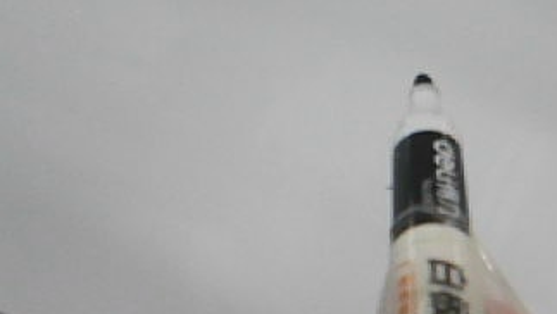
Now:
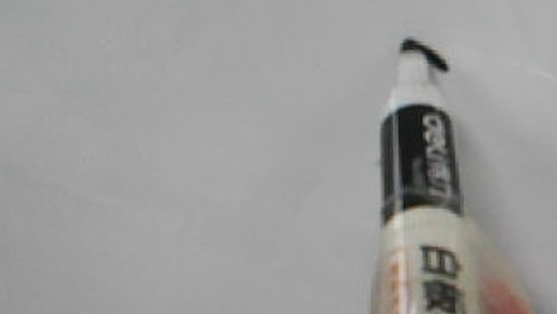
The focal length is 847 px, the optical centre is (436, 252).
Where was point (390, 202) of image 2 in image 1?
moved
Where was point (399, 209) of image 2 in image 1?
moved
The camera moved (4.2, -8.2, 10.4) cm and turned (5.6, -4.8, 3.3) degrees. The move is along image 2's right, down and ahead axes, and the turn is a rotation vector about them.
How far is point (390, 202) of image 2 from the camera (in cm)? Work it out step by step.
Match in image 1: it moved, so can't triangulate
Estimated depth ≈ 14.9 cm
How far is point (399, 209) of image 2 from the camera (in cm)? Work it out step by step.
Match in image 1: it moved, so can't triangulate
Estimated depth ≈ 14.5 cm
